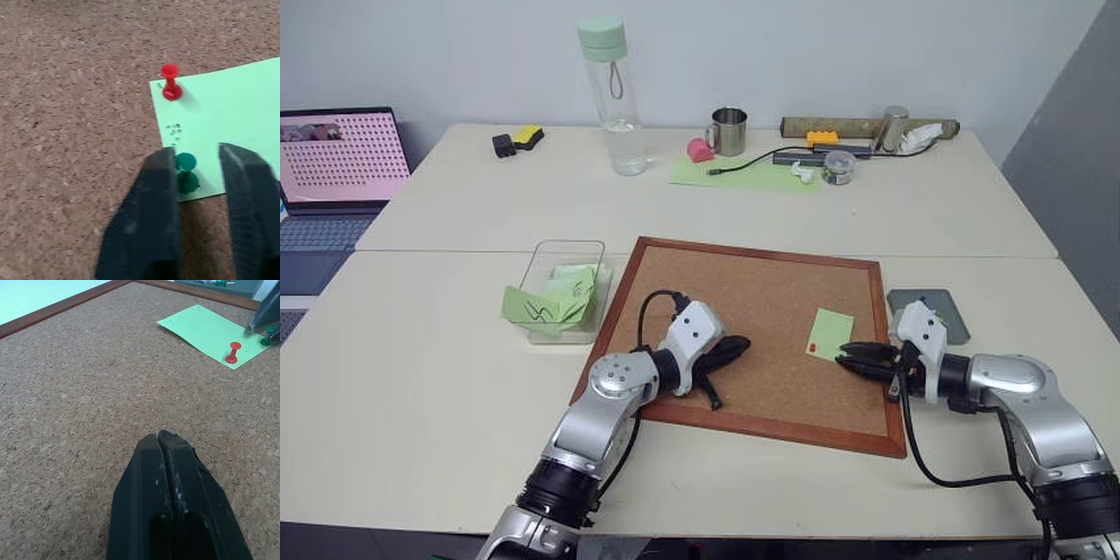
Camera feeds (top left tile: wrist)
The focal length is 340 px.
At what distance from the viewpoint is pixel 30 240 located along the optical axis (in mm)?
103

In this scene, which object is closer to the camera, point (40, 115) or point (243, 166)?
point (243, 166)

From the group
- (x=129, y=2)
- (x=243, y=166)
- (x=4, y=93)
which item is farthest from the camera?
(x=129, y=2)

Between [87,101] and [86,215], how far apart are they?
45mm

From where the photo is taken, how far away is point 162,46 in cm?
14.0

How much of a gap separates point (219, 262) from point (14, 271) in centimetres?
5.8

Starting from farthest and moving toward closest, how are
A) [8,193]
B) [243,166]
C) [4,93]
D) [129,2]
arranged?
[129,2]
[4,93]
[8,193]
[243,166]

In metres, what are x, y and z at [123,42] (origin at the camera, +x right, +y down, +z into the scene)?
(-0.007, -0.043, 0.143)

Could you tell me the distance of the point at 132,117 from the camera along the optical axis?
0.122 m

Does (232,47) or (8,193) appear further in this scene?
(232,47)

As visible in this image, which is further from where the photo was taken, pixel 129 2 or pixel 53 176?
pixel 129 2

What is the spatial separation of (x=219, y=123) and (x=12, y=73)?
86 millimetres

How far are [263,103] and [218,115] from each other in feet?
0.060

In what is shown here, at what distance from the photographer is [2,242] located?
4.06 inches

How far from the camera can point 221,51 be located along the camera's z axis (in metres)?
0.136

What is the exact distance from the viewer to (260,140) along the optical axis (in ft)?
0.369

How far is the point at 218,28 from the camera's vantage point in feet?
0.472

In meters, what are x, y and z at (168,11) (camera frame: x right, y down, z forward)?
(0.014, -0.061, 0.152)

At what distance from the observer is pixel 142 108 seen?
0.124 metres

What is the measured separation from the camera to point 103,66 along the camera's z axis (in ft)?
0.447

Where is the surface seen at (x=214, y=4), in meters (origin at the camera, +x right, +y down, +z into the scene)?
(0.036, -0.065, 0.152)

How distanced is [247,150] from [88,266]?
0.183 feet

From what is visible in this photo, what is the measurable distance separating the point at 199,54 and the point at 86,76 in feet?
0.158
